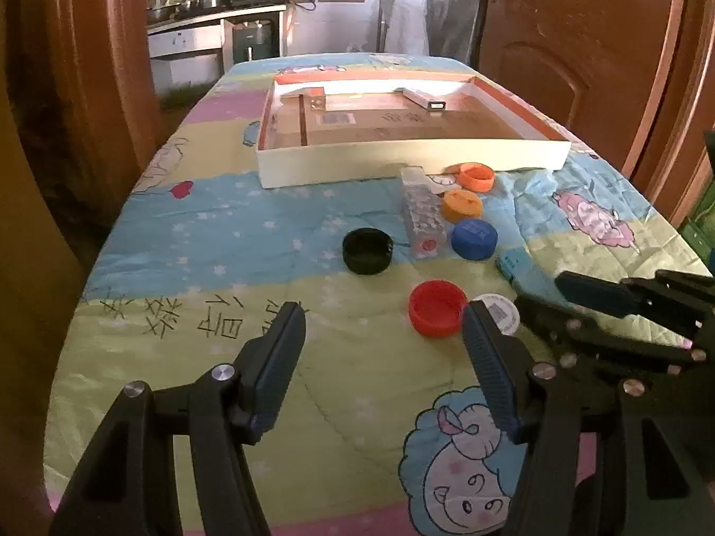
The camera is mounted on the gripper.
**Would the printed code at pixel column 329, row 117 lead if the printed code and the black cap at pixel column 367, row 249 got reeled in toward the camera together?**
No.

**If the red plastic bottle cap at pixel column 435, row 308 were perfectly sharp in this shot, would any blur on the printed code come from it being in front of the focus or behind the focus?**
Behind the focus.

